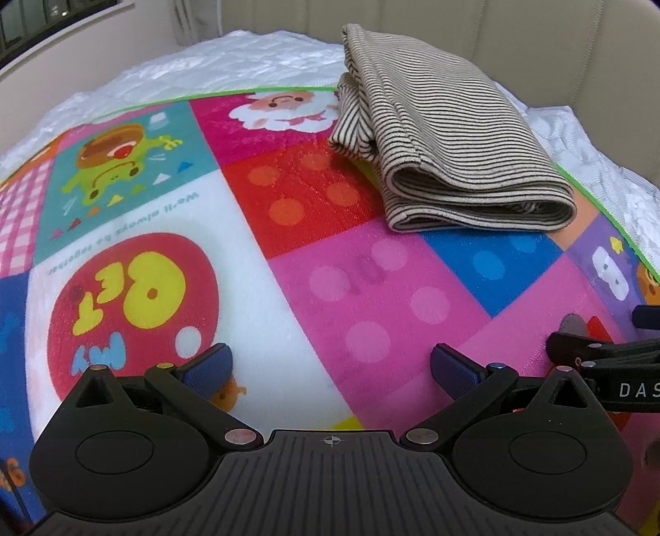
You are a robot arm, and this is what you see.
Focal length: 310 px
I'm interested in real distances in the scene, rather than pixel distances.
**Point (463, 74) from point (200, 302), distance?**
It comes to 26.2 cm.

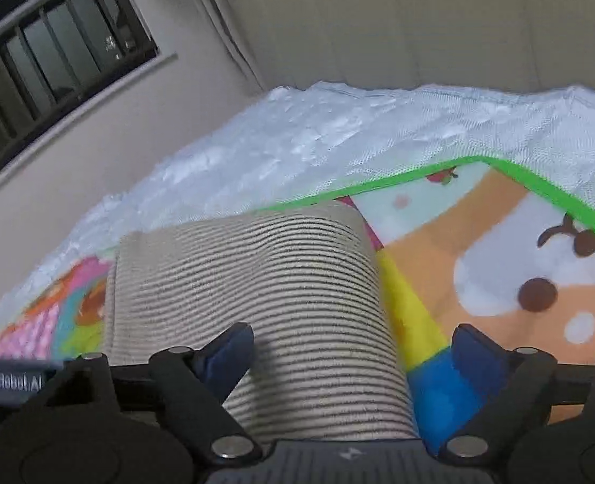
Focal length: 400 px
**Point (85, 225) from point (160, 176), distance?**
It comes to 19.6 cm.

